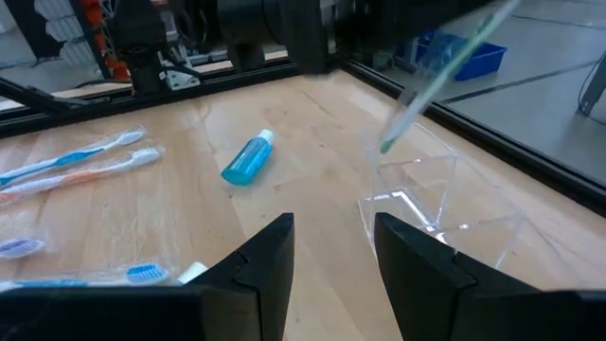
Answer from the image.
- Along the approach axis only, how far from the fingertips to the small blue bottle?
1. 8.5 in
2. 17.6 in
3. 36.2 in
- 1
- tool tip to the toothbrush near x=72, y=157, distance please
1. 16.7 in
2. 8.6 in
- 1
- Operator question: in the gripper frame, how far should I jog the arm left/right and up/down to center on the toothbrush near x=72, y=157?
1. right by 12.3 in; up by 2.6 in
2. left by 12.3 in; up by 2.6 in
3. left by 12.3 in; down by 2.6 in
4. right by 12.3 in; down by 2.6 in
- 3
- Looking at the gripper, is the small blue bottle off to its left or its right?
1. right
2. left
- 2
